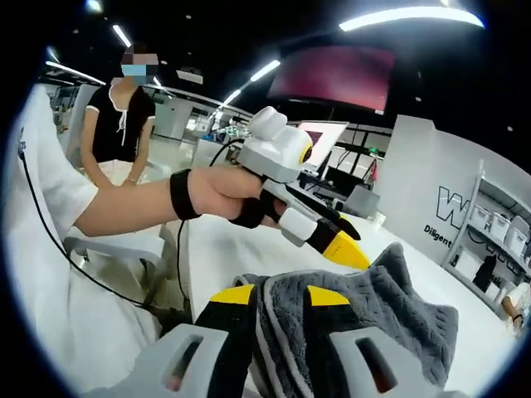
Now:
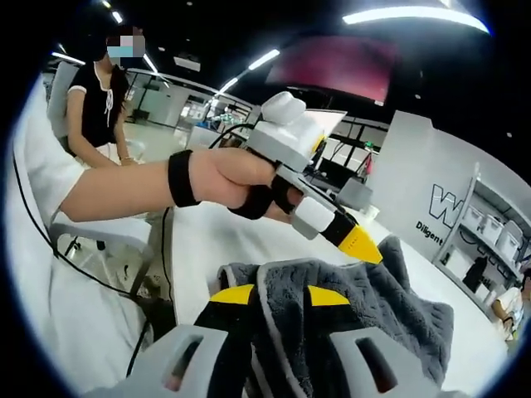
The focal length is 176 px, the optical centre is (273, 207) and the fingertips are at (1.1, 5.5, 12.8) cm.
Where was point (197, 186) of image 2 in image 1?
[196, 201]
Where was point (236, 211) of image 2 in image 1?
[235, 221]
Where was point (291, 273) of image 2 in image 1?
[298, 283]
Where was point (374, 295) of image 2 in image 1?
[377, 301]
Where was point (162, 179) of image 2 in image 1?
[165, 196]
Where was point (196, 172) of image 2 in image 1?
[194, 188]
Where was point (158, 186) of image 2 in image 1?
[161, 202]
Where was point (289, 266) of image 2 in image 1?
[296, 276]
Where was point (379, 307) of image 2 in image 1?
[382, 311]
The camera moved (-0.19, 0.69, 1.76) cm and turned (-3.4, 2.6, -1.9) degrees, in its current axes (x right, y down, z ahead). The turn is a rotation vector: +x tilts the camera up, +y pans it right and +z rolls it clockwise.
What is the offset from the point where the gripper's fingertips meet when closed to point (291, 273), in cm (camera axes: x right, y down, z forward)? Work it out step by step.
In image 1: (298, 283)
Lens distortion: small
With the camera's turn undone = (298, 283) rotated by (3.4, -2.6, 1.9) degrees = (287, 271)
Parallax in x = 287 - 291 = -4 px, too small to triangulate
Depth: about 16.0 cm
Right of the camera: about 1.7 cm
Down from the camera: about 6.4 cm
From the fingertips = (right, down, depth) - fingertips = (1.7, 6.4, 16.0) - (1.1, 5.5, 12.8) = (0.6, 0.9, 3.2) cm
Between the fingers? no
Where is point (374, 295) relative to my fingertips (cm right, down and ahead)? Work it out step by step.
In image 1: (377, 301)
Lens distortion: too large to triangulate
Depth: about 17.1 cm
Right of the camera: about 12.5 cm
Down from the camera: about 11.0 cm
From the fingertips = (right, down, depth) - fingertips = (12.5, 11.0, 17.1) - (1.1, 5.5, 12.8) = (11.4, 5.5, 4.3) cm
Between the fingers? no
